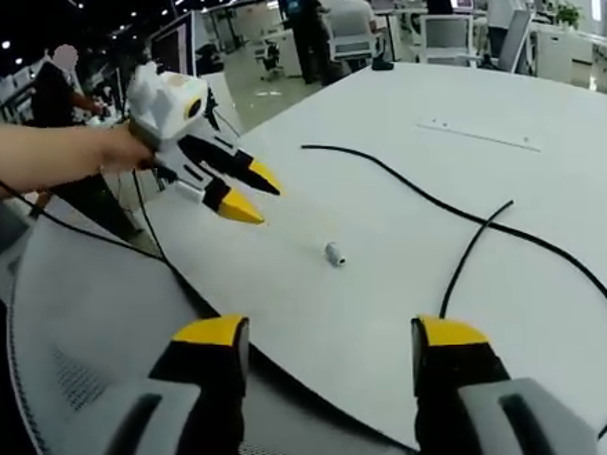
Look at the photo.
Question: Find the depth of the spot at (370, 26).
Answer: About 2.40 meters.

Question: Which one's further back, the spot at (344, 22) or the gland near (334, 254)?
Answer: The spot at (344, 22) is the farther one.

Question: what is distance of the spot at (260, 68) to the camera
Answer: Roughly 4.64 meters from the viewpoint.

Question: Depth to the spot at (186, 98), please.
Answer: 0.25 meters.

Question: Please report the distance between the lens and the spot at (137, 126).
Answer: Maybe 0.26 meters.

